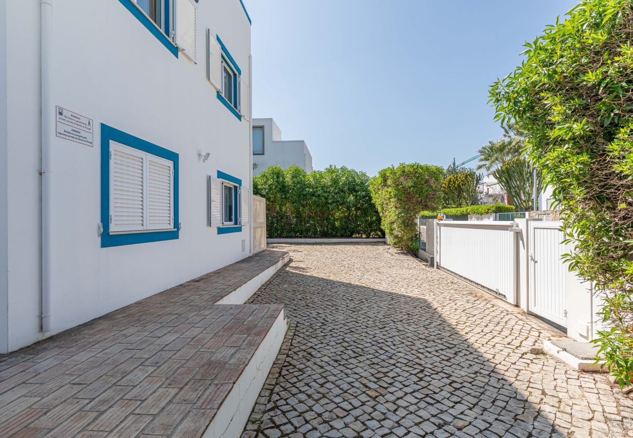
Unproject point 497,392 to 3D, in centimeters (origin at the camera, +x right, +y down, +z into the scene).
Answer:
(163, 157, 288)

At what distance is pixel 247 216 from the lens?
32.2 ft

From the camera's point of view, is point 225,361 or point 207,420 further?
point 225,361

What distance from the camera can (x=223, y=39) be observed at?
8070mm

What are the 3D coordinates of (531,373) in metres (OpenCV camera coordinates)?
(2.18, 1.56, 3.24)

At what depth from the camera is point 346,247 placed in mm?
16562

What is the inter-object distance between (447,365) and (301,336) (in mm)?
1823

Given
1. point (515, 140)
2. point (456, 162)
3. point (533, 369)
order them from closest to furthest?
point (533, 369) < point (515, 140) < point (456, 162)

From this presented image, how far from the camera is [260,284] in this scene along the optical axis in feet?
23.0

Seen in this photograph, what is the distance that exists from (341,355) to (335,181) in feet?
53.6

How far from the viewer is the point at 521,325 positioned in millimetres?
4684

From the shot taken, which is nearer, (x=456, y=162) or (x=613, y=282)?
(x=613, y=282)

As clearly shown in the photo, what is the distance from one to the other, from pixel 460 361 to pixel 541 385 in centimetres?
75

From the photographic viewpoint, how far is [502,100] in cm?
326

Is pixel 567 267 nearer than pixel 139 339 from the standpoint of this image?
No

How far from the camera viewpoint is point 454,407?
2.66 m

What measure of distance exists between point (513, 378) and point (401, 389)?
1176mm

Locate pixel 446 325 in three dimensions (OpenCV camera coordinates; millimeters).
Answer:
(1938, 1590, 4766)

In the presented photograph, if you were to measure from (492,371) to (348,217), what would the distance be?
55.4ft

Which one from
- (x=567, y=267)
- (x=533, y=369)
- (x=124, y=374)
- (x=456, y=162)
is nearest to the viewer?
(x=124, y=374)

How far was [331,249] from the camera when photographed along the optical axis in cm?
1545

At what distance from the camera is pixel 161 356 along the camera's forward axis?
2.62 m

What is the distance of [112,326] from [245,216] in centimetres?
635
